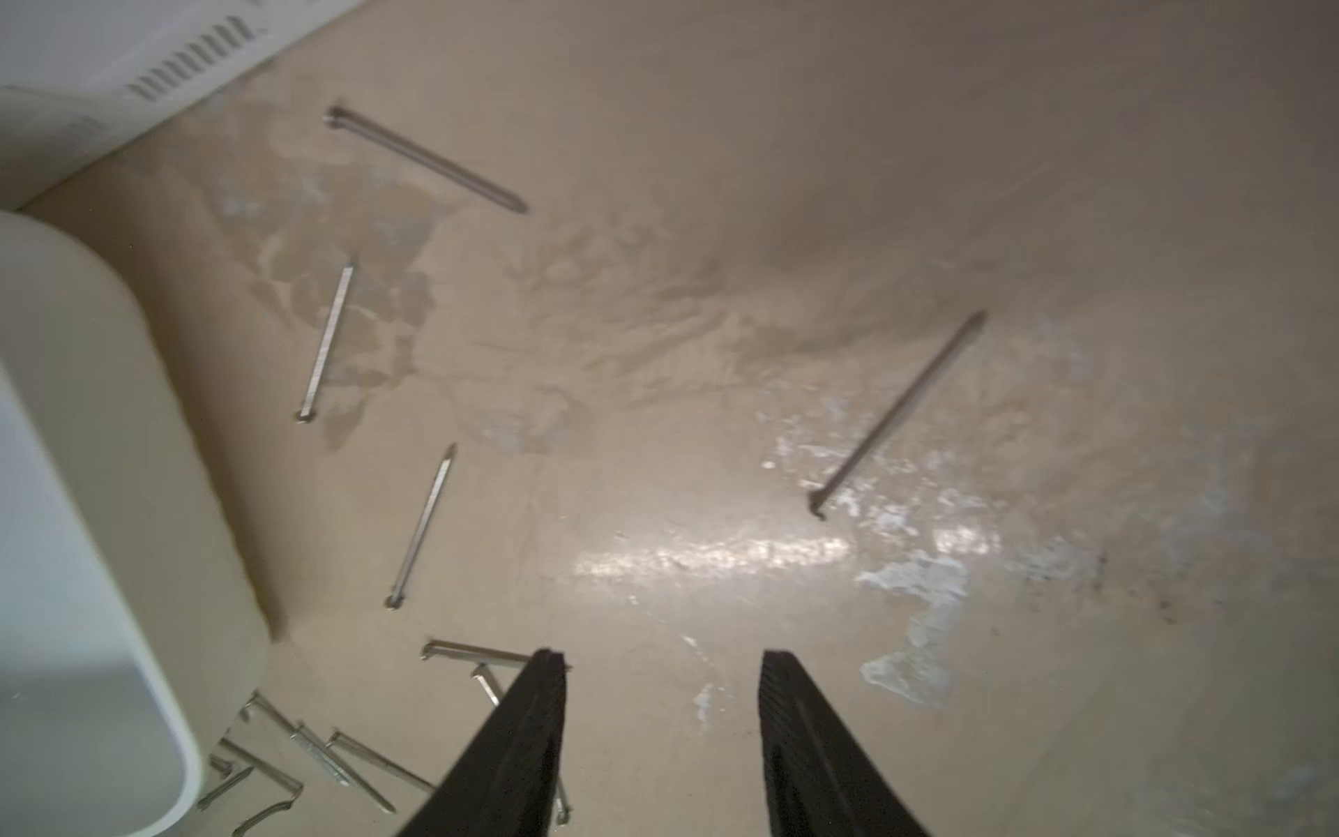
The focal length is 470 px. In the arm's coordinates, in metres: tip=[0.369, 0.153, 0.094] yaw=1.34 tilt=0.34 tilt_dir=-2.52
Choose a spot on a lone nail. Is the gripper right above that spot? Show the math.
Lone nail: at (898, 412)
Going straight down, the gripper lands at: (722, 510)
Gap right in the image ≈ 0.054 m
Gap up in the image ≈ 0.038 m
Image right, in the arm's axes = (cos(yaw), sin(yaw)) = (cos(1.34), sin(1.34)) = (0.229, 0.973)
Image up, in the arm's axes = (-sin(yaw), cos(yaw)) = (-0.973, 0.229)
Move = gap right * image right + gap up * image up = 0.054 * (0.229, 0.973) + 0.038 * (-0.973, 0.229) = (-0.025, 0.061) m
New position = tip + move = (0.369, 0.153) + (-0.025, 0.061) = (0.344, 0.214) m
Length of the move = sqrt((-0.025)^2 + 0.061^2) = 0.066 m
Lined up (within 0.02 m)? 0.066 >= 0.02, so no
